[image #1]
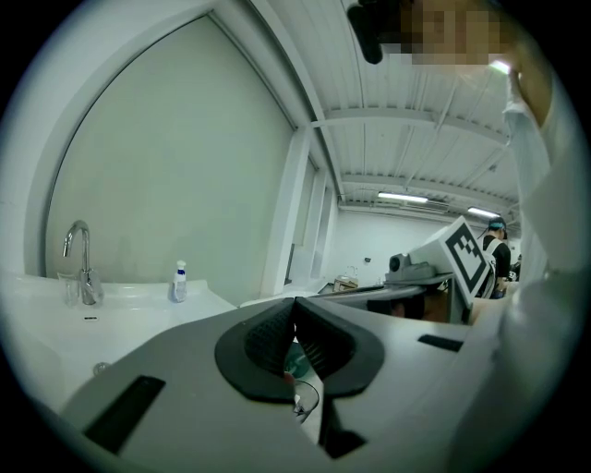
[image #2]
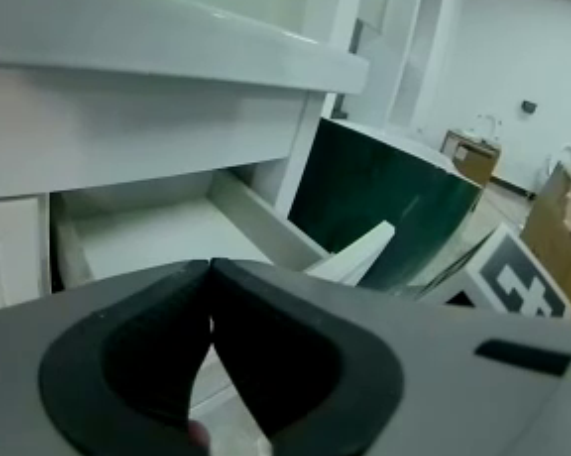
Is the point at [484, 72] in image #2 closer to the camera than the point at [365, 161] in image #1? No
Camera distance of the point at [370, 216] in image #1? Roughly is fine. 3.7 metres
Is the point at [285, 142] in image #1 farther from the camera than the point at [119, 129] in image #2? Yes
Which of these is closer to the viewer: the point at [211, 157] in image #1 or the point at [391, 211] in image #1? The point at [211, 157] in image #1
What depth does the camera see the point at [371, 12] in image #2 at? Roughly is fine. 1.6 metres
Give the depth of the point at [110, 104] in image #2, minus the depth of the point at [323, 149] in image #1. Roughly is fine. -1.9 metres
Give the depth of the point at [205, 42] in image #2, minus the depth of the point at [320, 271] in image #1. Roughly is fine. -2.7 metres
